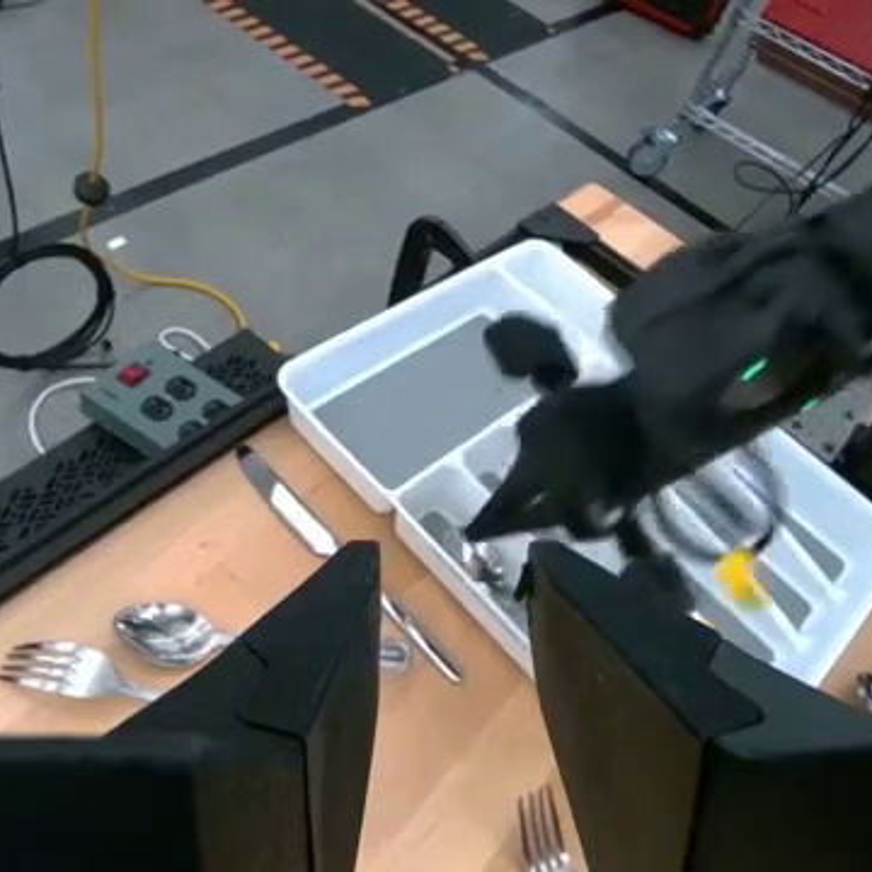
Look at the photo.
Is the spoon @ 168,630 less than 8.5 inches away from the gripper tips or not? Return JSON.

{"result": false}

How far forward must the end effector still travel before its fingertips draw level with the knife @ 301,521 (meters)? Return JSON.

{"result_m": 0.386}

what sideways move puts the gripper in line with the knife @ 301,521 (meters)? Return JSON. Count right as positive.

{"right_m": -0.073}

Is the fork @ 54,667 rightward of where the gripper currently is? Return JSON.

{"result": false}

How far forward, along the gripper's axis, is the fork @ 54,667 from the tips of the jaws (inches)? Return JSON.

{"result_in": 11.0}

